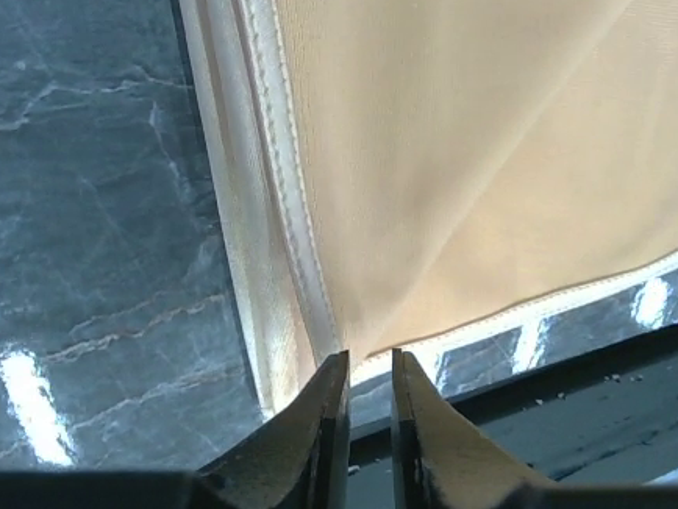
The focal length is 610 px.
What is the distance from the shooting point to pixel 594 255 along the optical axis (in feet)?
0.708

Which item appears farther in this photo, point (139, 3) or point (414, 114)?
point (414, 114)

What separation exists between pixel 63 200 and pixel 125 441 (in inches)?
3.09

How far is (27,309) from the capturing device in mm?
145

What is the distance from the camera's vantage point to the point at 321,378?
0.407 feet

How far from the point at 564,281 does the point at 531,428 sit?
8.5cm

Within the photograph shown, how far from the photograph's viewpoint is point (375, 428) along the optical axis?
0.226 m

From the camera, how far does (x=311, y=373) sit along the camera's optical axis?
0.183 meters

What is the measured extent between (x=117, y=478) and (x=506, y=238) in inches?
6.81

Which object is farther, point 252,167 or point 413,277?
point 413,277

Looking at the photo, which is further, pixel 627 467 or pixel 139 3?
pixel 627 467

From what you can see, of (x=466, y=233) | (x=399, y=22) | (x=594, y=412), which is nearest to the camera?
(x=399, y=22)

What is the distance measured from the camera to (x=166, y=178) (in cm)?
14.2

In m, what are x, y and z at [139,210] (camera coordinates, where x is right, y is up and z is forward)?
(-0.045, 0.010, 0.143)

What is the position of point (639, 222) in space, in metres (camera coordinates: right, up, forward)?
(0.109, 0.012, 0.216)

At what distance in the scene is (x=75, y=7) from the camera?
11.8 centimetres

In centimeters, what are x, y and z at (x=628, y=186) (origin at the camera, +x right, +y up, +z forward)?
(9.8, 2.3, 20.3)

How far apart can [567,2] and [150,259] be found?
4.85 inches

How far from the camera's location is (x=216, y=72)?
133 mm

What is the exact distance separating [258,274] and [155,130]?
1.80 inches

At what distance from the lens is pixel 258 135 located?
14.0 cm

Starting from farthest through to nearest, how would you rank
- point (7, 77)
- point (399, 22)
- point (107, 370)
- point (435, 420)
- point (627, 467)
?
1. point (627, 467)
2. point (107, 370)
3. point (399, 22)
4. point (7, 77)
5. point (435, 420)

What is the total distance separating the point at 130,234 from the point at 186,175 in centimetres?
1.9
